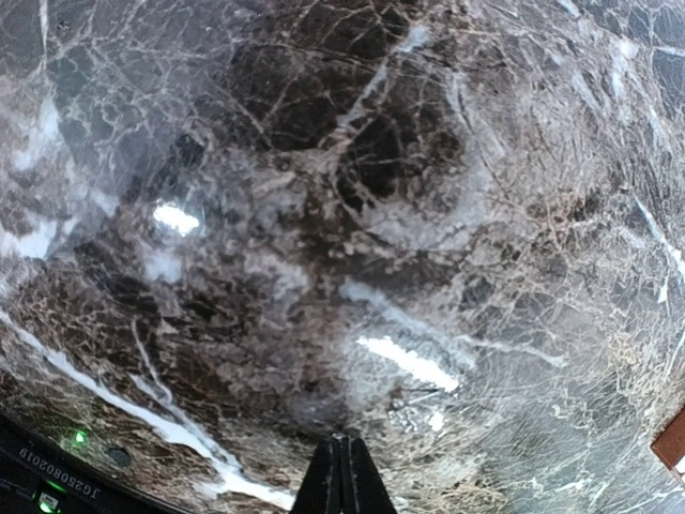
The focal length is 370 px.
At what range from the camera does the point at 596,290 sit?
0.093 meters

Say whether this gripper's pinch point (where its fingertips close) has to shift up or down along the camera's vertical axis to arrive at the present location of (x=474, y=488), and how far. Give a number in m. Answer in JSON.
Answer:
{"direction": "down", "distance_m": 0.040}

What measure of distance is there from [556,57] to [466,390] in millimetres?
93

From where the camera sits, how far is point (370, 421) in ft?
0.322

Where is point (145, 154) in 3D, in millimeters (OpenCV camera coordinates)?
(-39, -21, 67)

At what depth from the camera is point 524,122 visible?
7.3 cm

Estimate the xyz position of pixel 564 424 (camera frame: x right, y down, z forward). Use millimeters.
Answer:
(91, 66, 115)

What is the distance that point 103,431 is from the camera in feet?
0.299

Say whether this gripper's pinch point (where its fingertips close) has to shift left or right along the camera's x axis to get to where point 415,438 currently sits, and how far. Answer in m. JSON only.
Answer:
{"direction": "right", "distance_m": 0.023}

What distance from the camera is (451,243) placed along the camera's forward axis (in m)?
0.081

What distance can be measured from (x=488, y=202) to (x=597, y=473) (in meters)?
0.184

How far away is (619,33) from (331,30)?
0.080 metres

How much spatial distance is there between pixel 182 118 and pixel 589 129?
9.6 centimetres

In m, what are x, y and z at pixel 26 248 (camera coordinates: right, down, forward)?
(-0.076, -0.002, 0.069)

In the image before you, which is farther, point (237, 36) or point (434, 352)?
point (434, 352)

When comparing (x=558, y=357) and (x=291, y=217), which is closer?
(x=291, y=217)

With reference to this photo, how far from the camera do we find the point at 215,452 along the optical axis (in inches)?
3.83

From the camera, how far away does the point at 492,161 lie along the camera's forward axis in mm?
75

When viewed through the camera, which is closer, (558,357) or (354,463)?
(354,463)

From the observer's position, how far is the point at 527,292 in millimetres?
89

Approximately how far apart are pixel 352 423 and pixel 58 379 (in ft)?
0.290

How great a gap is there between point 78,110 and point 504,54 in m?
0.093

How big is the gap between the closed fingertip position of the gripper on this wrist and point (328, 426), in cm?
0.9

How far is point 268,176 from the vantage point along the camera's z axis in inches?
2.82

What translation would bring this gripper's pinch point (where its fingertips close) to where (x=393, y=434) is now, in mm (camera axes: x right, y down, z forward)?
(16, -1, 9)
